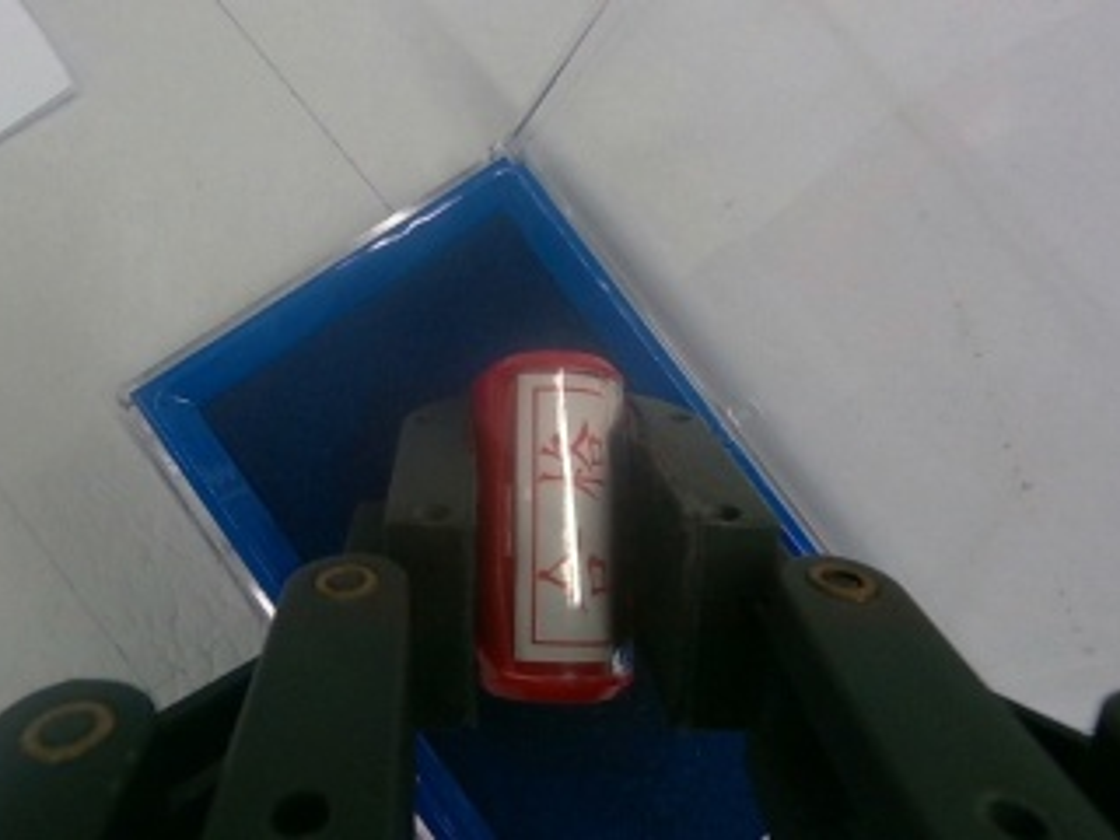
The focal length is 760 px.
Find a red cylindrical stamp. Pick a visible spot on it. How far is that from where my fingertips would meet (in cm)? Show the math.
Where the fingertips would meet: pixel (538, 463), depth ≈ 11.2 cm
Red cylindrical stamp: pixel (547, 393), depth ≈ 9.2 cm
Forward = object depth − fingertip depth = 9.2 − 11.2 = -2.0 cm
Right of the fingertips ≈ 0.0 cm
Down from the fingertips ≈ -1.0 cm
Total distance = √(forward² + right² + down²) = √((-2.0)² + 0.0² + (-1.0)²) = 2.2 cm
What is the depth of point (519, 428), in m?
0.091
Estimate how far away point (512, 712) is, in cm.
12.8
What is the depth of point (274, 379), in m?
0.133
